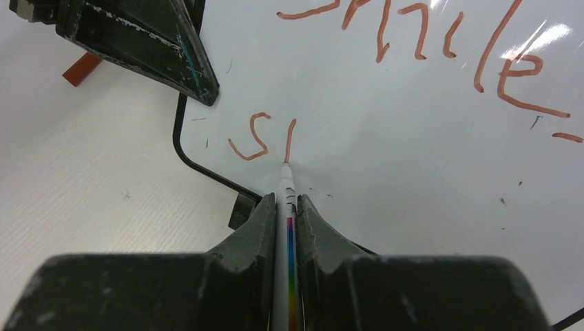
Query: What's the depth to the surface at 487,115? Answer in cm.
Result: 15.2 centimeters
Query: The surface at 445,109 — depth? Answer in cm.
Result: 15.7 centimeters
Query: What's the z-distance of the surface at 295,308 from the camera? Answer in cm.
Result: 8.8 centimeters
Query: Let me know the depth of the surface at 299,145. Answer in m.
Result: 0.193 meters
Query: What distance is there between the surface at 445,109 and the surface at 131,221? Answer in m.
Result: 0.223 meters
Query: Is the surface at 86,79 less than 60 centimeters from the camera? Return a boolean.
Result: true
